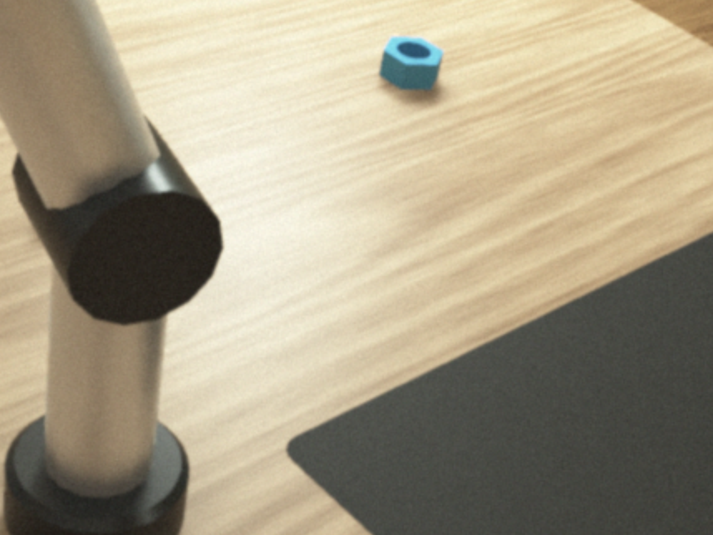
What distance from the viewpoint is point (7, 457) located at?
617 millimetres

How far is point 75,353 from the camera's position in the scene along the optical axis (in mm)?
559

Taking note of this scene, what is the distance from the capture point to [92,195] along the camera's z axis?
0.508 m

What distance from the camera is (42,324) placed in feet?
2.426

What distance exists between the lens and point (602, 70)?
3.515 feet

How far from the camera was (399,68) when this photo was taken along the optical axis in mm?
992

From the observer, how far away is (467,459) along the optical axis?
708 mm

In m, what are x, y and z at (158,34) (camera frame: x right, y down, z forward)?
(-0.137, -0.162, 1.006)

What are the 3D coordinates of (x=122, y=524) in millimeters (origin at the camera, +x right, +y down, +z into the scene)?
(-97, 106, 596)

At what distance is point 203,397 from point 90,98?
0.261 metres

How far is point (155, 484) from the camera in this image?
0.614m

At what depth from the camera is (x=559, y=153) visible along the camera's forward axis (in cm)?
96.3

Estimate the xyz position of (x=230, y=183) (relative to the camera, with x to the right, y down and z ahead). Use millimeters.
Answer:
(-76, -50, 871)
